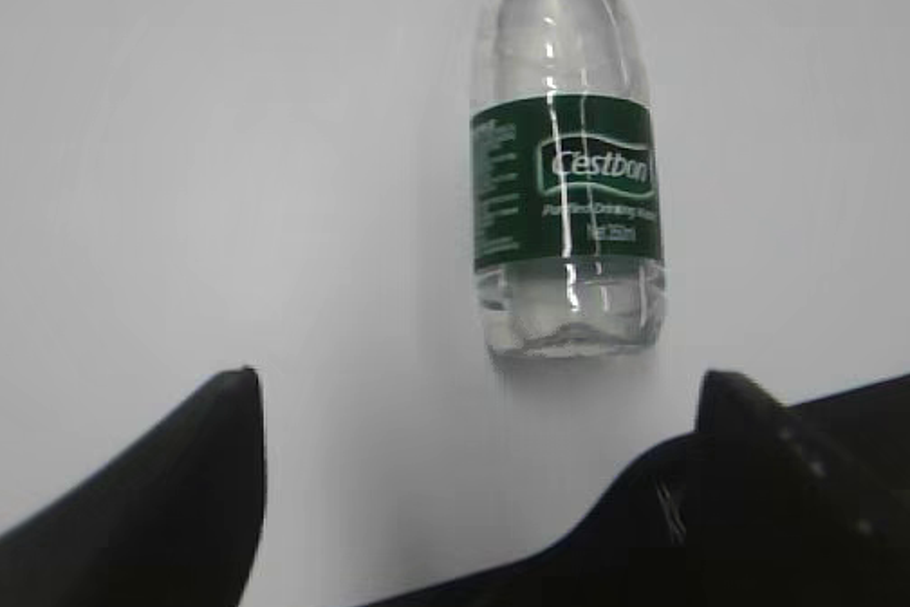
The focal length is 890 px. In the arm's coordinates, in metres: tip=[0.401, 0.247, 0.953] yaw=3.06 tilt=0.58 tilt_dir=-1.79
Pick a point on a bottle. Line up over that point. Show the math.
Bottle: at (569, 248)
Spot straight below the gripper: (411, 399)
Gap right in the image ≈ 0.044 m
Gap up in the image ≈ 0.046 m
Image right, in the arm's axes = (cos(yaw), sin(yaw)) = (cos(3.06), sin(3.06)) = (-0.997, 0.082)
Image up, in the arm's axes = (-sin(yaw), cos(yaw)) = (-0.082, -0.997)
Move = gap right × image right + gap up × image up = 0.044 × (-0.997, 0.082) + 0.046 × (-0.082, -0.997) = (-0.048, -0.042) m
New position = tip + move = (0.401, 0.247) + (-0.048, -0.042) = (0.353, 0.205) m
Length of the move = √((-0.048)² + (-0.042)²) = 0.064 m
Lined up to begin with (within 0.02 m)? 0.064 ≥ 0.02, so no
